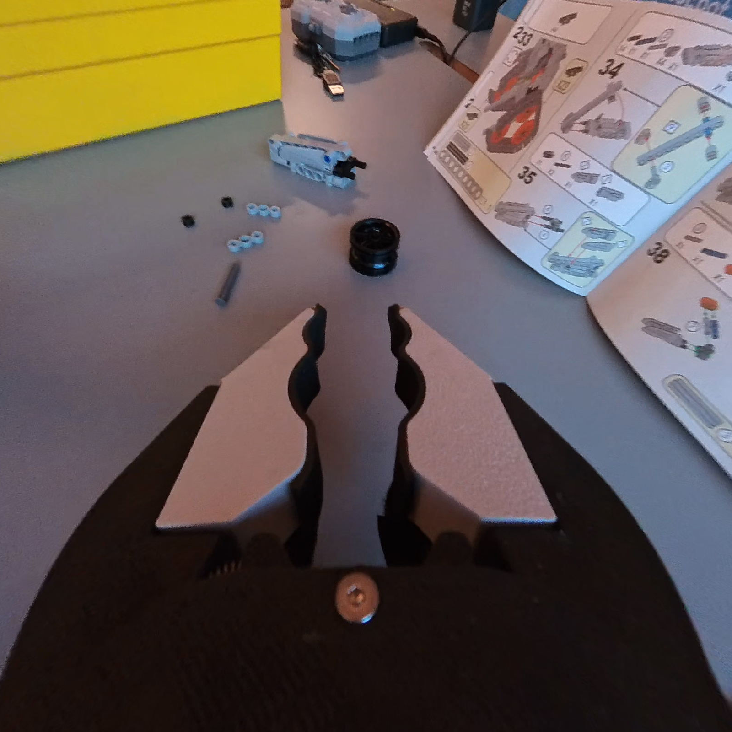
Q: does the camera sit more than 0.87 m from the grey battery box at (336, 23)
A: no
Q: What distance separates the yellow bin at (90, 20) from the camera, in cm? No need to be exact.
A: Somewhere near 22 cm.
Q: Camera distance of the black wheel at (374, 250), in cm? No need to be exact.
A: I'd say 21 cm.
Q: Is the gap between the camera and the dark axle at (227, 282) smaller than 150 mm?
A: no
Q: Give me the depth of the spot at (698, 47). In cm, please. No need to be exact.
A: About 15 cm from the camera.
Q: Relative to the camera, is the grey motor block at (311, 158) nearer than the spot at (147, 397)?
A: no
